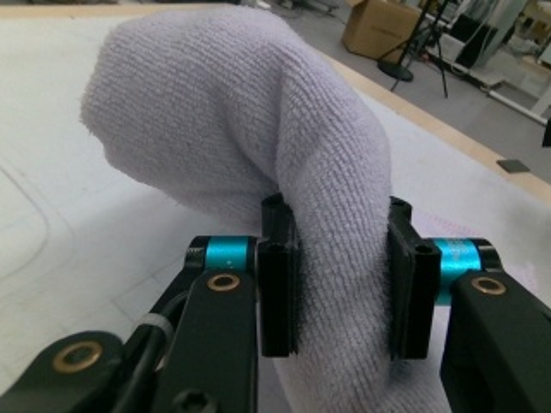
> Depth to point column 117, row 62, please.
about 3.8 inches
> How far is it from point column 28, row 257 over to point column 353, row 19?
about 110.3 inches
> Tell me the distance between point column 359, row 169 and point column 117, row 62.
about 2.6 inches
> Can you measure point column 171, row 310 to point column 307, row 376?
about 1.3 inches
